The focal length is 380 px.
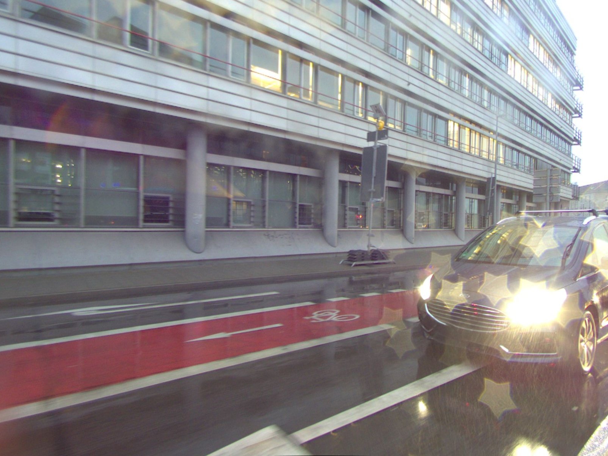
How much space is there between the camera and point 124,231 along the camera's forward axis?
11321 mm

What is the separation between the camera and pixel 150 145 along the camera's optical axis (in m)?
11.7

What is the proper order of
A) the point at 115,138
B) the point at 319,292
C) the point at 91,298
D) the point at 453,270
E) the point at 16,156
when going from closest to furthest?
1. the point at 453,270
2. the point at 91,298
3. the point at 16,156
4. the point at 115,138
5. the point at 319,292

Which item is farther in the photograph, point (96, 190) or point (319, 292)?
point (319, 292)

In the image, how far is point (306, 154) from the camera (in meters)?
15.9

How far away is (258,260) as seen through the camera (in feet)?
43.5

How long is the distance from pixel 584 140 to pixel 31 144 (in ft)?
177

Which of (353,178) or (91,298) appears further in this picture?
(353,178)

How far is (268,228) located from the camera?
1445 cm

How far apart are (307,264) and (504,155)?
20519 mm

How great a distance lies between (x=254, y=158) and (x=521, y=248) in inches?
392

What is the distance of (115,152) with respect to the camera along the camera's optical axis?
37.1 ft

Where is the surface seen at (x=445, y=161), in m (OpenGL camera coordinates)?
(7.95, 3.60, -20.79)

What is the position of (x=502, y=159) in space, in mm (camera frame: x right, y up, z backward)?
(14586, 4810, -26991)

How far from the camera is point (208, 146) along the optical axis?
1309 centimetres

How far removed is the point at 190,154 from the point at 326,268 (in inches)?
217

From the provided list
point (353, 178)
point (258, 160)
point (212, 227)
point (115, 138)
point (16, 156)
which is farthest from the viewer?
point (353, 178)

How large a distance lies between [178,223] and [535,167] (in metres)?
30.7

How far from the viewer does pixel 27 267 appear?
9379 mm

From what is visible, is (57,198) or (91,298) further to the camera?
(57,198)

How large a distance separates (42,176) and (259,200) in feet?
21.9

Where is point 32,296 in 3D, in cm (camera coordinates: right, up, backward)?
(-511, -125, -739)

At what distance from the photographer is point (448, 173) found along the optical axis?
22635 mm
